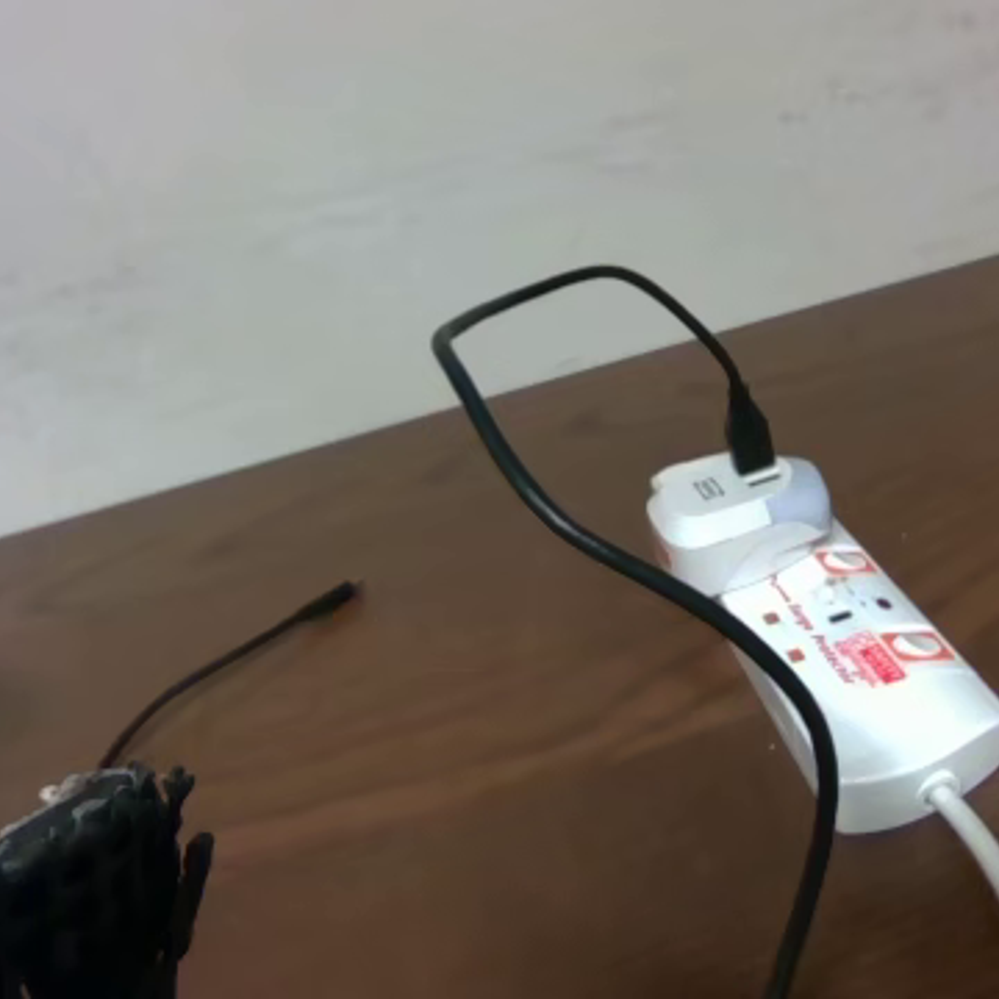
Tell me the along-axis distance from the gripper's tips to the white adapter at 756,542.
0.234 metres.

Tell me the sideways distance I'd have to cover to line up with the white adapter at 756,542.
0.061 metres right.

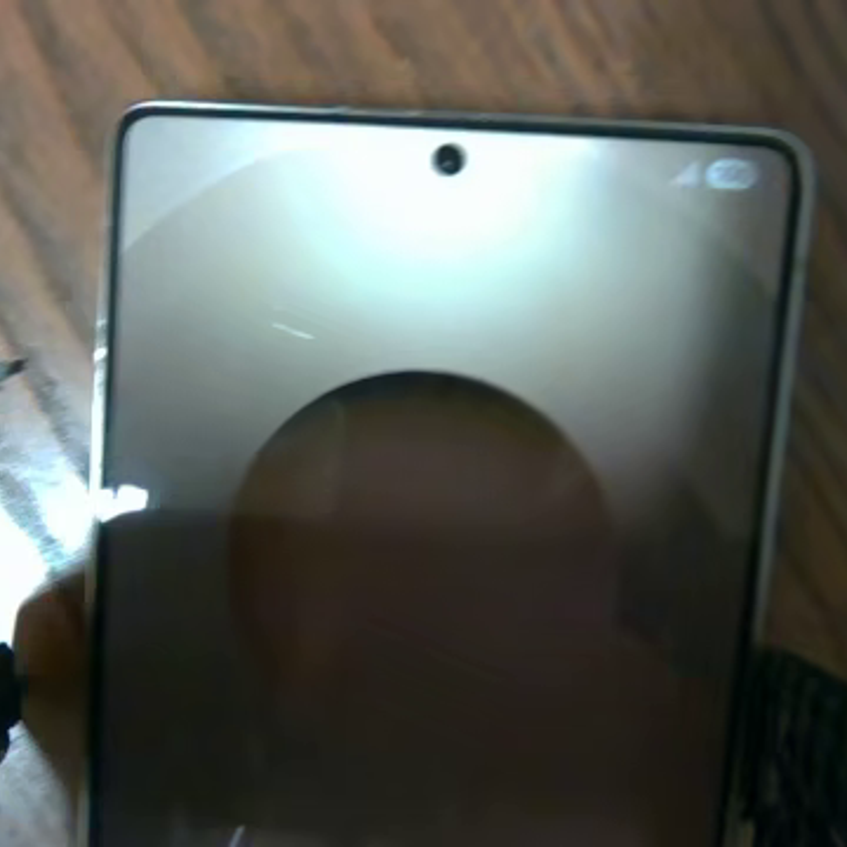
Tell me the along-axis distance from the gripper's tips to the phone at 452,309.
0.015 metres.

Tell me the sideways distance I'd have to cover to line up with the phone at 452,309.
0.010 metres right.

